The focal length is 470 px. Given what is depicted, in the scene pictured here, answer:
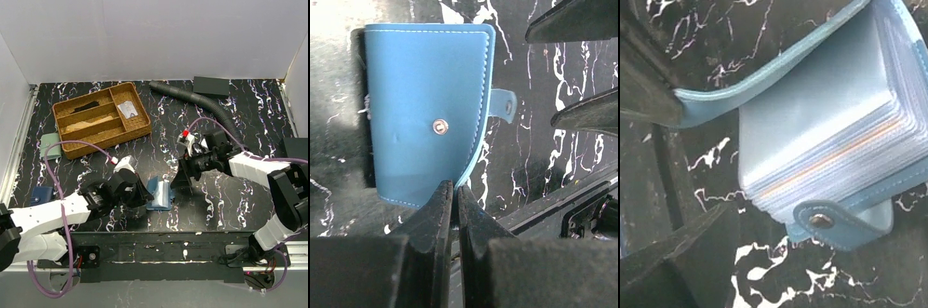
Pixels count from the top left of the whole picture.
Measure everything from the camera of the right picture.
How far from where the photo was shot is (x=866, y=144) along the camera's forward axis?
0.17m

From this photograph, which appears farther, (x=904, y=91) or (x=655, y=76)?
(x=655, y=76)

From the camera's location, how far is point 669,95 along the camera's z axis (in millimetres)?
198

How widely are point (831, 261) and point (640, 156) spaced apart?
0.19 metres

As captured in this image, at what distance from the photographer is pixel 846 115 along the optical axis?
0.17 meters

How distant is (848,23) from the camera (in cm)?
18.4

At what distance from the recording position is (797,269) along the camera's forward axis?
0.24 m

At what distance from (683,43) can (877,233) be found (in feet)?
0.66

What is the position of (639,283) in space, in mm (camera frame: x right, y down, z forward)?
(-23, 23, 86)

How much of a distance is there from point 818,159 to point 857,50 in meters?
0.04

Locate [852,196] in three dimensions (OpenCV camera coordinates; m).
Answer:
(0.033, 0.017, 0.190)

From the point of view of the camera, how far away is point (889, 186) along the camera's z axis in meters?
0.18

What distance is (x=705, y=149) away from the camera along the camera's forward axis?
1.002ft

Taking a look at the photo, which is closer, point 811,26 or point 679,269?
point 679,269

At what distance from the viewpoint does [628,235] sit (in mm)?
370

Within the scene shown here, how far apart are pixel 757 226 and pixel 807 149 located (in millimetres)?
102

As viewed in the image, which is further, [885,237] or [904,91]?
[885,237]
